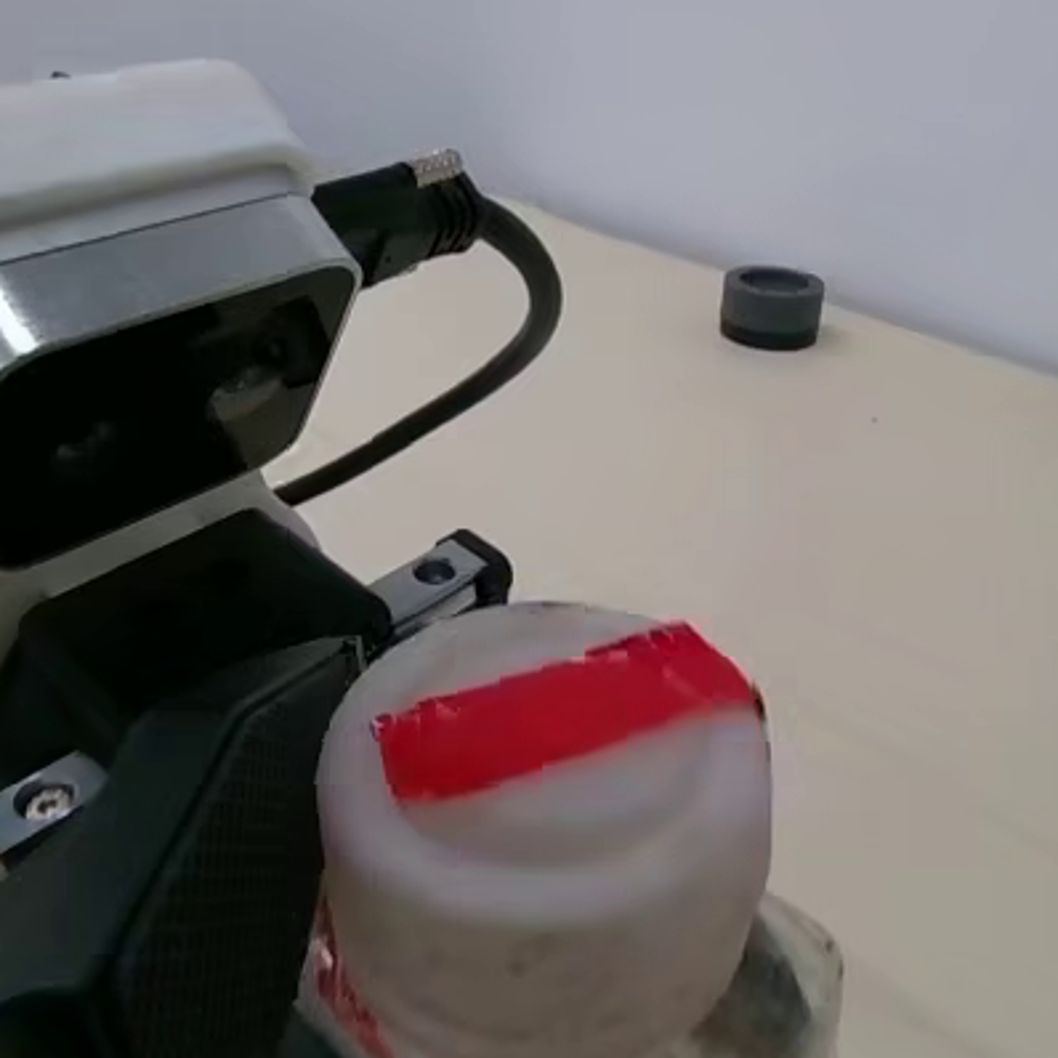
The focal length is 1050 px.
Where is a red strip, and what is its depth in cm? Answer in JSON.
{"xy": [453, 745], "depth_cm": 8.8}
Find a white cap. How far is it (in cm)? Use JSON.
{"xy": [548, 923], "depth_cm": 8.3}
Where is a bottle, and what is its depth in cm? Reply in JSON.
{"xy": [559, 976], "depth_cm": 8.5}
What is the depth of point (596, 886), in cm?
8.4
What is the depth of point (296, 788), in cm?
8.4
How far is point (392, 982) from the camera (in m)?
0.089
